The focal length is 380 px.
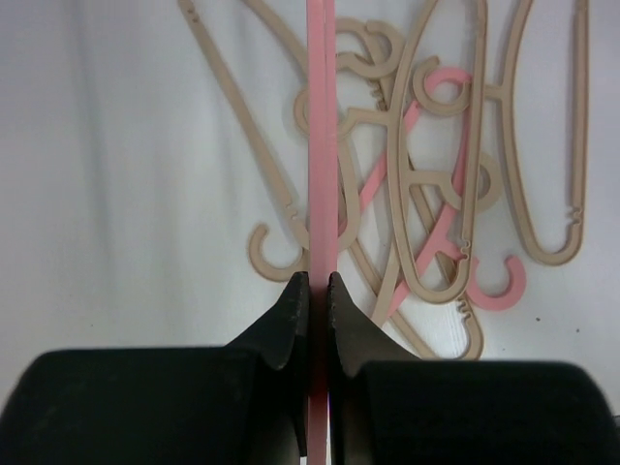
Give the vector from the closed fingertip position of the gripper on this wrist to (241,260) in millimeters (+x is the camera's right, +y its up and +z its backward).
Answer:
(-89, -13, -304)

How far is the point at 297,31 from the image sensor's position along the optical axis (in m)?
0.487

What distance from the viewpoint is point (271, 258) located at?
0.454m

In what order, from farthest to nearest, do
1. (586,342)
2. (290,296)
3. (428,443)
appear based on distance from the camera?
(586,342), (290,296), (428,443)

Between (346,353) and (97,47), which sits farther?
(97,47)

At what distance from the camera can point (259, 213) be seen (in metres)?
0.460

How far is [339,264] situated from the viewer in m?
0.454

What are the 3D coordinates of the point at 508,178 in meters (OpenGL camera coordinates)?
(0.241, 0.068, -0.470)

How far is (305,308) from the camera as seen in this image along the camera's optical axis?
10.4 cm

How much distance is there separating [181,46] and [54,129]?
19.0 cm

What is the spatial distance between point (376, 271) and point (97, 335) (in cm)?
33.6

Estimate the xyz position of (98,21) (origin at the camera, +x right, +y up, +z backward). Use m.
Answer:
(-0.282, 0.275, -0.486)

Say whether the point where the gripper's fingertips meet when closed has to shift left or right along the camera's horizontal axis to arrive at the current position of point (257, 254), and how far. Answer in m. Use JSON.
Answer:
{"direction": "left", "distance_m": 0.070}

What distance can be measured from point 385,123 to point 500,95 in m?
0.160

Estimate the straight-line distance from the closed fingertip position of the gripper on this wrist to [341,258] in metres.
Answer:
0.307

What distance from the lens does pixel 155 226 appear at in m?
0.456

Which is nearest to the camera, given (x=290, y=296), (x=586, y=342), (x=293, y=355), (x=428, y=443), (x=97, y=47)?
(x=428, y=443)

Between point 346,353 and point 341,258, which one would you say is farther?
point 341,258

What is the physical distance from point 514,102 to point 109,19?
1.763 ft

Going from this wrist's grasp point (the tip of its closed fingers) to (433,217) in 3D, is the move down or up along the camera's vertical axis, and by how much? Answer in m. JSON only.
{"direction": "up", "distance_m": 0.038}

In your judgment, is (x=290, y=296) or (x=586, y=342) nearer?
(x=290, y=296)

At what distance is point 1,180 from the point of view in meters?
0.458

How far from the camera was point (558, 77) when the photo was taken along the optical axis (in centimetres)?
49.3

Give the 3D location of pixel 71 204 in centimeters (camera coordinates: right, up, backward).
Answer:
(-29.7, 3.4, -45.7)

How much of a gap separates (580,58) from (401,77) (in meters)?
0.244

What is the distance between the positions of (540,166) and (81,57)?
602 mm

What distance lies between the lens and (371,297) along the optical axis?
17.55 inches
